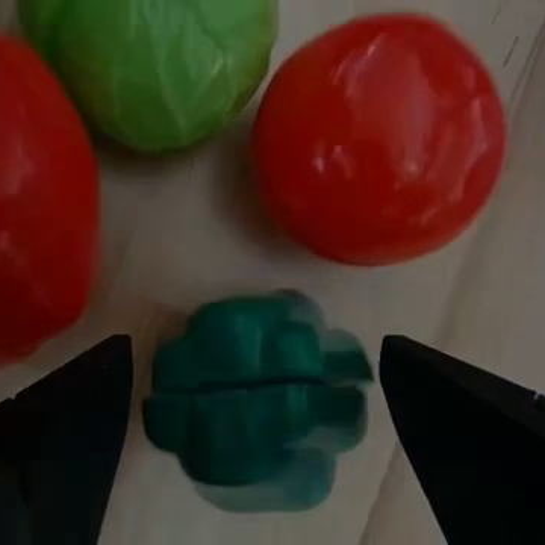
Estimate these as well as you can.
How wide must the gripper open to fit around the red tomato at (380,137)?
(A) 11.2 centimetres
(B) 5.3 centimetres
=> B
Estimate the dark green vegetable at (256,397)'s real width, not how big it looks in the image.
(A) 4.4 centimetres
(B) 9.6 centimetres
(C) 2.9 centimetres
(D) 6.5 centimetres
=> A
